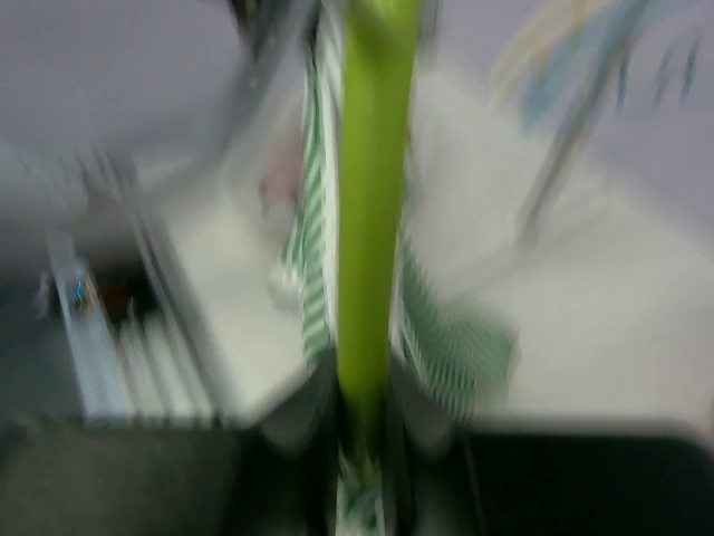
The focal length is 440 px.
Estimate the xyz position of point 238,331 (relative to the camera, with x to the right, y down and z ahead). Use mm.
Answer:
(-160, 75, 566)

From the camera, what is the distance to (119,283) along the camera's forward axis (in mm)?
602

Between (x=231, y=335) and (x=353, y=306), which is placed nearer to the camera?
(x=353, y=306)

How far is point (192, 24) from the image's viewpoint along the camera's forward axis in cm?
73.8

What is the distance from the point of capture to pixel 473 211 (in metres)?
0.691

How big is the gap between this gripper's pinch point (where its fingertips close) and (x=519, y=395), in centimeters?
43.6

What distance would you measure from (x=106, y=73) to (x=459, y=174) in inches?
24.20

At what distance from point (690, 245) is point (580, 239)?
0.549 feet

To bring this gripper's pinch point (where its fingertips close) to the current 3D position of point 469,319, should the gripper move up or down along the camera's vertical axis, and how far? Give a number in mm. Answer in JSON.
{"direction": "down", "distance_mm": 43}

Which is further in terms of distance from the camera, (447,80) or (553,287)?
(447,80)

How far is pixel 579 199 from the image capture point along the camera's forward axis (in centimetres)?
70.2

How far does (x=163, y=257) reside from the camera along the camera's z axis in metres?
0.634

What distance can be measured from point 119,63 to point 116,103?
7.3 centimetres

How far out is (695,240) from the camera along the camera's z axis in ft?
2.176

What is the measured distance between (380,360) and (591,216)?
0.698m

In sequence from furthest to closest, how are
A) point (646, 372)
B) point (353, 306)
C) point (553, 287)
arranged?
point (553, 287) > point (646, 372) > point (353, 306)

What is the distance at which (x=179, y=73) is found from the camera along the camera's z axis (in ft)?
2.573

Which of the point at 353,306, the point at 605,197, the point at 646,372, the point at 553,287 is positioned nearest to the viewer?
the point at 353,306

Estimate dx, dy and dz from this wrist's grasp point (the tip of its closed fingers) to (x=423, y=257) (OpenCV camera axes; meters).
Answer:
(0.092, -0.042, 0.489)

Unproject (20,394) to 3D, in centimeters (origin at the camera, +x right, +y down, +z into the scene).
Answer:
(-40.6, 14.5, 51.4)

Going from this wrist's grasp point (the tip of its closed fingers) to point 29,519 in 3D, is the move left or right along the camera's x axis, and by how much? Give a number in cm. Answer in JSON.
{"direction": "left", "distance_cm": 2.0}

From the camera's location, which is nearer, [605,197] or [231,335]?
[231,335]

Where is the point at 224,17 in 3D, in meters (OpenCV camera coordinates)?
(-0.240, -0.448, 0.759)

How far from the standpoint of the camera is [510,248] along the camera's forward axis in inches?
25.60

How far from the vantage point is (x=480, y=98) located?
866 millimetres

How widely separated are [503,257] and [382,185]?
59.1 centimetres

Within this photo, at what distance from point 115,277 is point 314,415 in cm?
62.8
